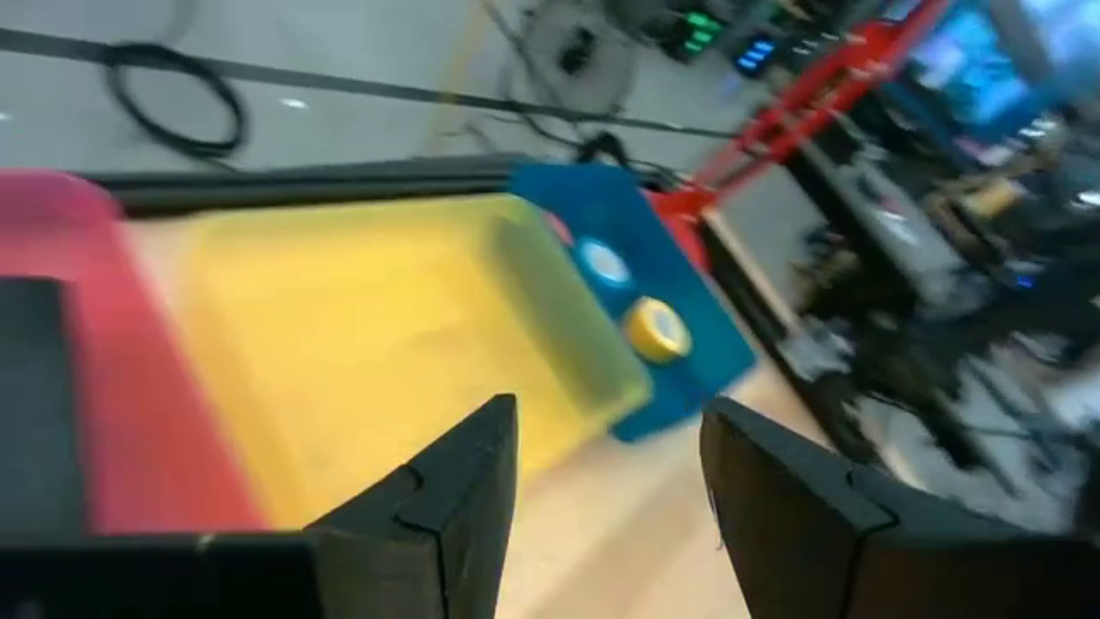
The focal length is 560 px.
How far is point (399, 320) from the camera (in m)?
0.386
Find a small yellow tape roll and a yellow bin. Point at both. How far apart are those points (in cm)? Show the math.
Small yellow tape roll: pixel (659, 336), depth ≈ 53.3 cm
Yellow bin: pixel (380, 312), depth ≈ 38.0 cm
Gap in the image plane ≈ 22.0 cm
Depth gap = 53.3 − 38.0 = 15.3 cm
Distance = √(gap in the image plane² + depth gap²) = √(22.0² + 15.3²) = 26.8 cm
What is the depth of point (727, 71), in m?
4.782
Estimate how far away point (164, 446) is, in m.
0.213
